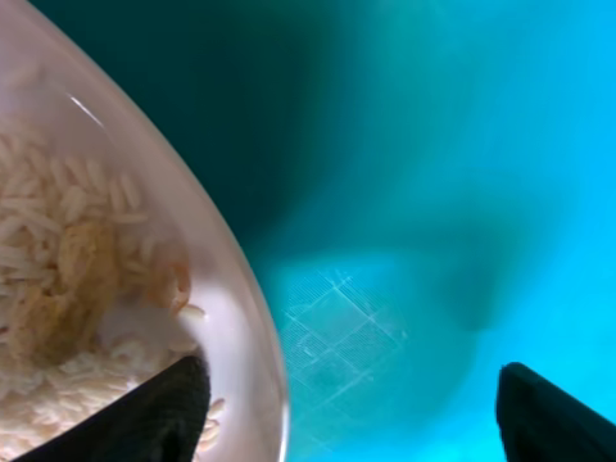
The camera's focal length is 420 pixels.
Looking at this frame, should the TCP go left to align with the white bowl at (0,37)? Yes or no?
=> yes
